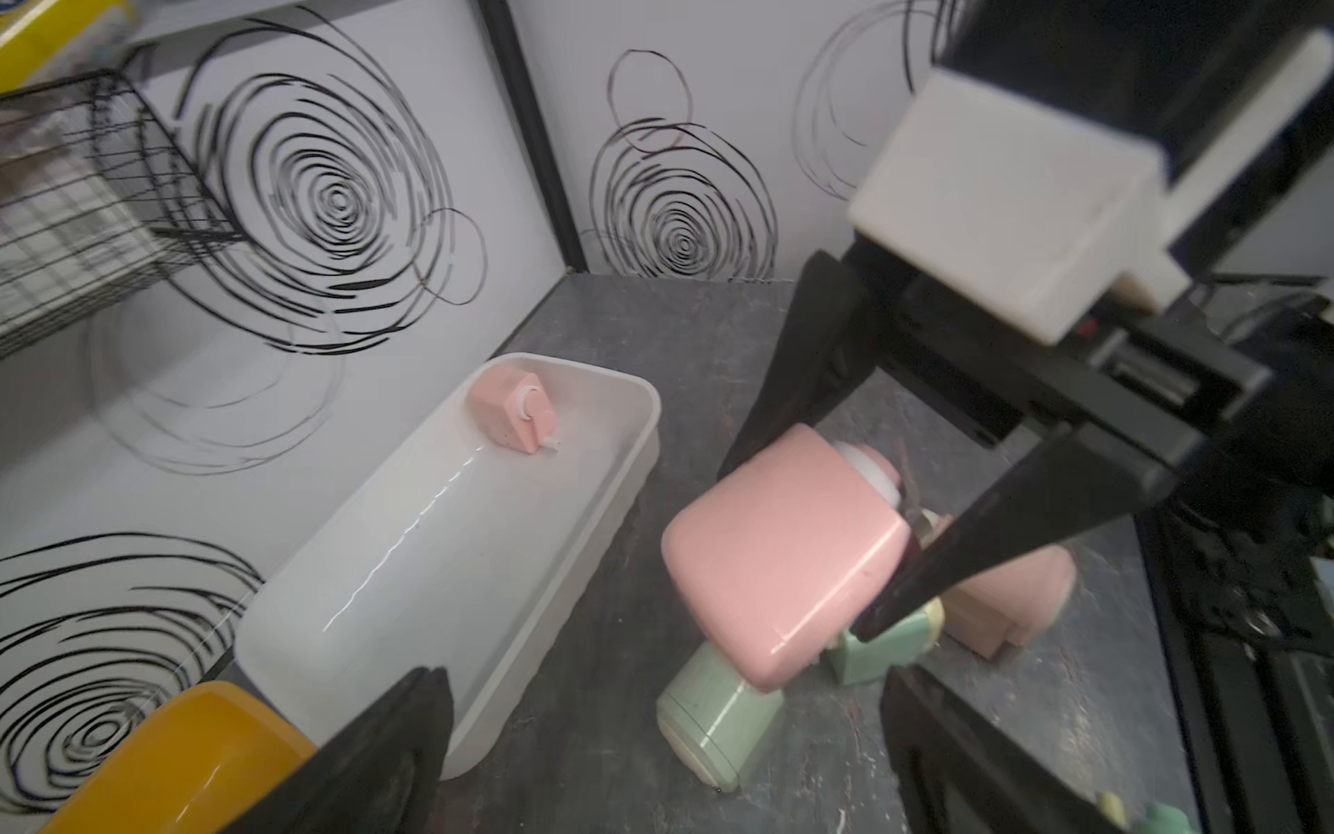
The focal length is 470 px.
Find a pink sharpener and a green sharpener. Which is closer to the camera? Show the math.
Pink sharpener: at (785, 548), depth ≈ 13.3 cm
Green sharpener: at (715, 716), depth ≈ 25.1 cm
Depths: 13.3 < 25.1
Closer to the camera: pink sharpener
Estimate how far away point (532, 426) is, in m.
0.504
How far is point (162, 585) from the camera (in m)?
0.424
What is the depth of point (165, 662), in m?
0.432
